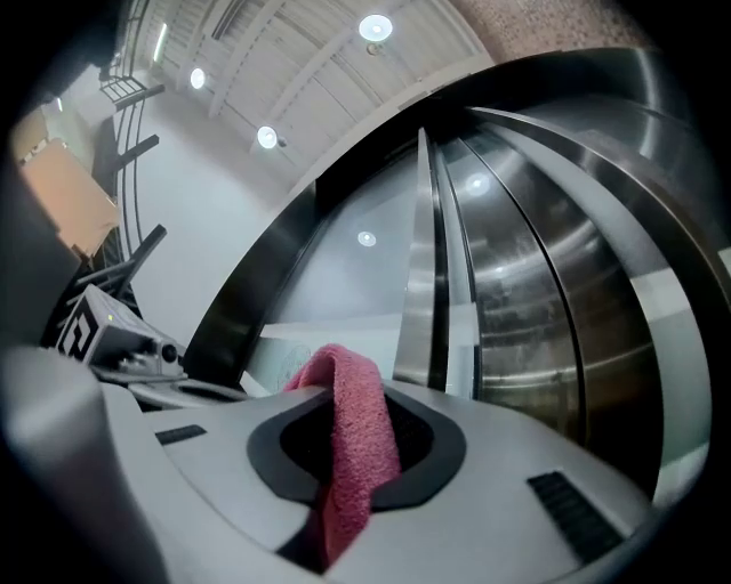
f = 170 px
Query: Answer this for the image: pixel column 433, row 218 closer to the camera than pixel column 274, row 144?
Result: Yep.
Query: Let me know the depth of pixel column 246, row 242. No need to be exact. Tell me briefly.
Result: Pixel column 246, row 242 has a depth from the camera of 3.3 meters.
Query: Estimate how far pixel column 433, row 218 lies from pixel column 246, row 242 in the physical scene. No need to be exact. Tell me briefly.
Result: The real-world distance between pixel column 246, row 242 and pixel column 433, row 218 is approximately 4.3 meters.
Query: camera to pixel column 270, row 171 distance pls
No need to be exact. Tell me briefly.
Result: Pixel column 270, row 171 is at a depth of 3.9 meters.
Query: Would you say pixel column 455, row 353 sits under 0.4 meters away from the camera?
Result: Yep.
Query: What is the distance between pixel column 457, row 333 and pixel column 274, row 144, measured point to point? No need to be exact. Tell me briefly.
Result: Straight-line distance, pixel column 457, row 333 to pixel column 274, row 144: 4.7 meters.
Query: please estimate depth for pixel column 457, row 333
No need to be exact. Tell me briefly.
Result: Pixel column 457, row 333 sits 0.2 meters from the camera.
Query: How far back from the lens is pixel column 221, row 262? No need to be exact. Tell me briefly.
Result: The camera sees pixel column 221, row 262 at a depth of 2.9 meters.
